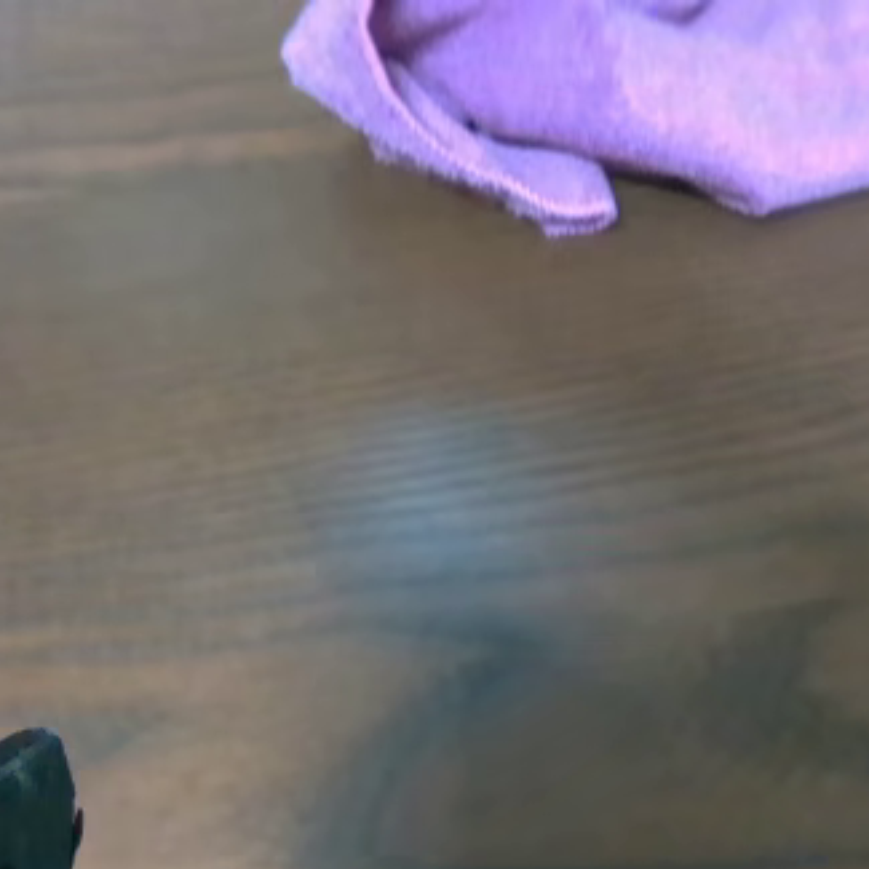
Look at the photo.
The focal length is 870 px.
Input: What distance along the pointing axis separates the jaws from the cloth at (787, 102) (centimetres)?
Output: roughly 19.8 cm
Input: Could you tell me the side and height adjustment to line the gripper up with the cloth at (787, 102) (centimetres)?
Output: 8.7 cm to the right and 6.6 cm up
